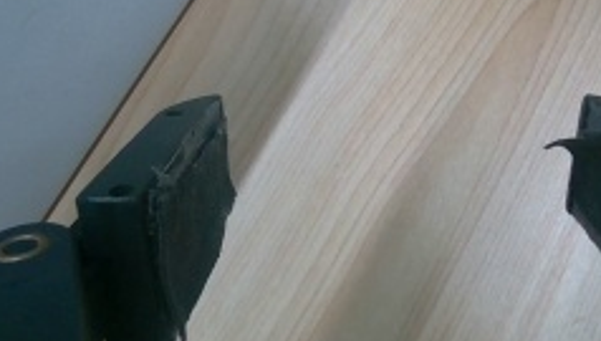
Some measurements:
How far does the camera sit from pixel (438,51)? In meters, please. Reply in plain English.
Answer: From the lens, pixel (438,51) is about 0.168 m away.
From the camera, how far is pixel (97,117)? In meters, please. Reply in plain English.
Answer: Pixel (97,117) appears at a camera distance of 0.162 m.
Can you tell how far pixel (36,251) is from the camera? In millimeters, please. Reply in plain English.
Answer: The camera sees pixel (36,251) at a depth of 72 mm.
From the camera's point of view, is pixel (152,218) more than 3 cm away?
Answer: yes
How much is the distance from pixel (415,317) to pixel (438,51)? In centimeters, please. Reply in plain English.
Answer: Measured in 3D, the distance from pixel (415,317) to pixel (438,51) is 8.1 cm.
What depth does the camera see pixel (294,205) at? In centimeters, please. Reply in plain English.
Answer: Pixel (294,205) sits 16.2 cm from the camera.
